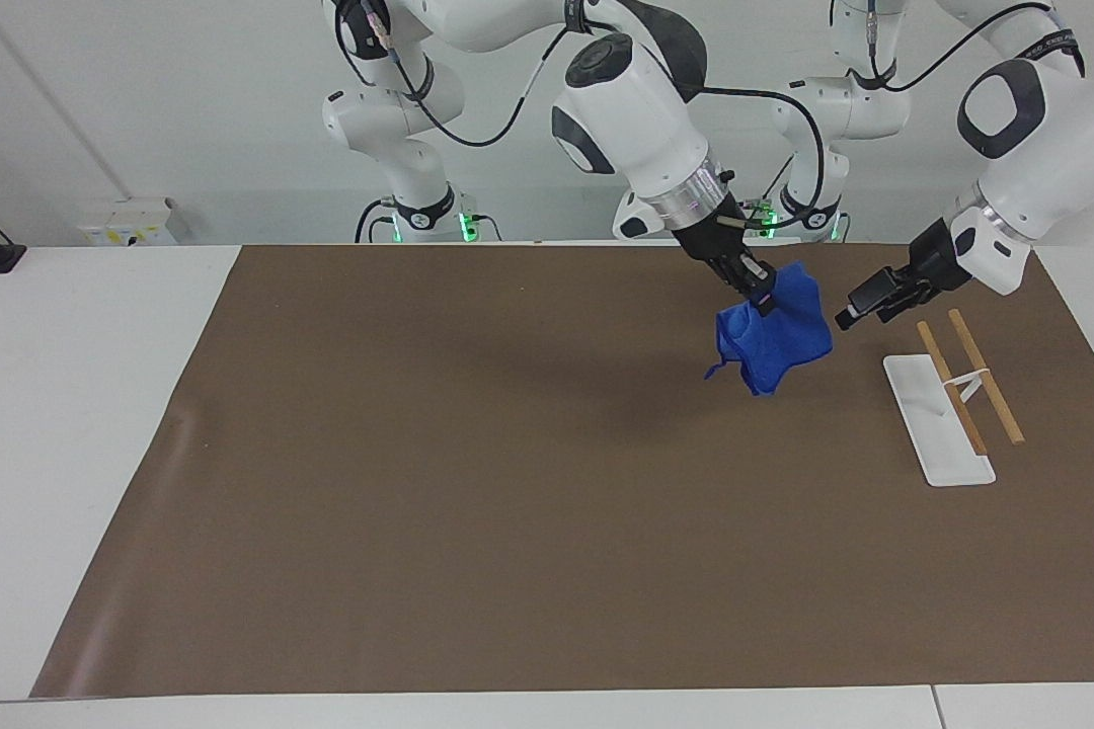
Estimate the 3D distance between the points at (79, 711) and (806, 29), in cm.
184.2
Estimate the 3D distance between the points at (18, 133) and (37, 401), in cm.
115.8
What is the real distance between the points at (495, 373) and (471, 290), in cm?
20.3
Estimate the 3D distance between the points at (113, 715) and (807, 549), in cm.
90.9
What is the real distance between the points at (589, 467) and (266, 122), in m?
1.414
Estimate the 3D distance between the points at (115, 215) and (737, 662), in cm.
211.8
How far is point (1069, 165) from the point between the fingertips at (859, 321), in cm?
28.8
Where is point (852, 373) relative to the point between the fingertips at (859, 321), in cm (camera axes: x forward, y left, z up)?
26.5, -8.9, -7.0
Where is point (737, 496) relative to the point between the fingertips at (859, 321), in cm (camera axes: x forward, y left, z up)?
13.3, 13.3, -25.5
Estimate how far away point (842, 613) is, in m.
0.841
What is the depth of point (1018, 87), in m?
0.599
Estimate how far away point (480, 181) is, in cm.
185.9
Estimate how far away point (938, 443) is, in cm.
98.9
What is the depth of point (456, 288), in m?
1.170
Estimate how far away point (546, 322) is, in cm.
112.8
